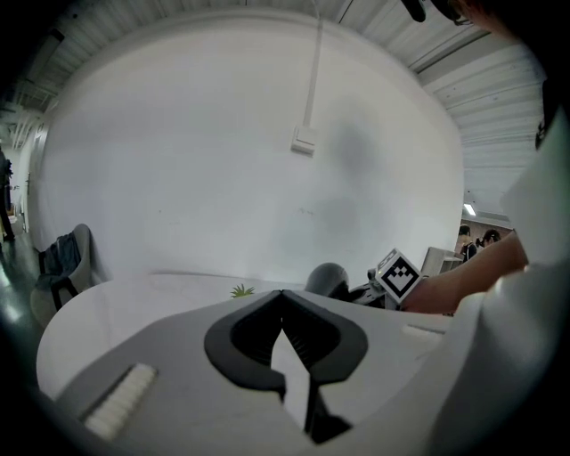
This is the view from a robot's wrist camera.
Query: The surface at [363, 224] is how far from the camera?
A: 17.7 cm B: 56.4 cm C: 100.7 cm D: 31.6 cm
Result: B: 56.4 cm
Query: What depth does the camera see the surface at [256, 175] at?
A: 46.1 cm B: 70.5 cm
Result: A: 46.1 cm
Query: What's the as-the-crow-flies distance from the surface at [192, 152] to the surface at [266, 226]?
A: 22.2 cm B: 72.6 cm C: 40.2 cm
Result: C: 40.2 cm
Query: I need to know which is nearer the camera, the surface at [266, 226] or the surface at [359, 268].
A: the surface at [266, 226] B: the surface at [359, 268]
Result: A: the surface at [266, 226]
